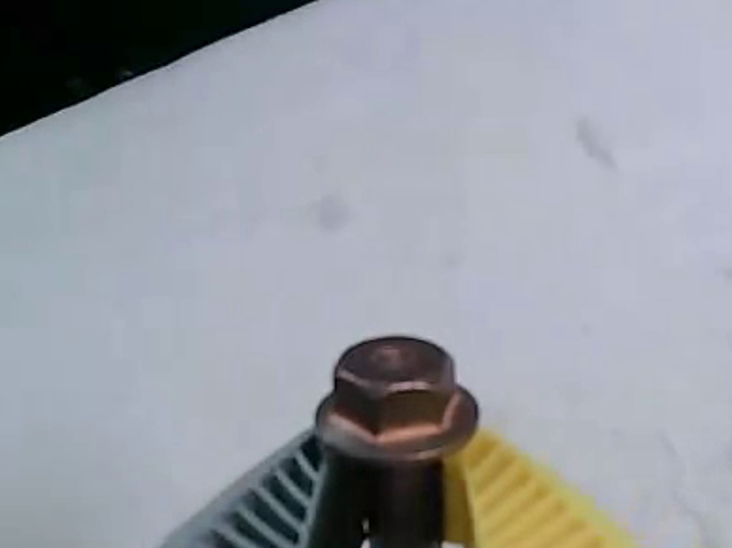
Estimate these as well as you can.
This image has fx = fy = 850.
Operator: Estimate the camera's range to the copper bolt located at column 398, row 409. Use inches. Use a full sentence.
Robot: The copper bolt located at column 398, row 409 is at a depth of 4.3 in.
Operator: Estimate the camera's range to point column 481, row 182. Use inches. Use a full sentence.
Robot: Point column 481, row 182 is at a depth of 15.4 in.
Operator: Estimate the camera's range to point column 664, row 522. Use inches. Use a full sentence.
Robot: Point column 664, row 522 is at a depth of 12.0 in.
Operator: Estimate the camera's range to point column 383, row 418. Use inches. Use a full sentence.
Robot: Point column 383, row 418 is at a depth of 4.3 in.
Operator: Estimate the camera's range to point column 67, row 530. Use inches. Use a full sentence.
Robot: Point column 67, row 530 is at a depth of 14.7 in.
Operator: Estimate the camera's range to point column 263, row 520. Use inches. Use a full sentence.
Robot: Point column 263, row 520 is at a depth of 4.3 in.
